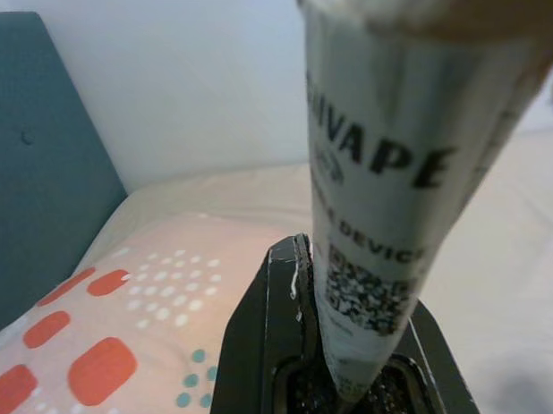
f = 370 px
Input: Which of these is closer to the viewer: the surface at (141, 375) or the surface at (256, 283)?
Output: surface at (256, 283)
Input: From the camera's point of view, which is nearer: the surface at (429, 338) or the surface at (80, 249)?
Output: surface at (429, 338)
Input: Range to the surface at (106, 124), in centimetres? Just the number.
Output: 93.6
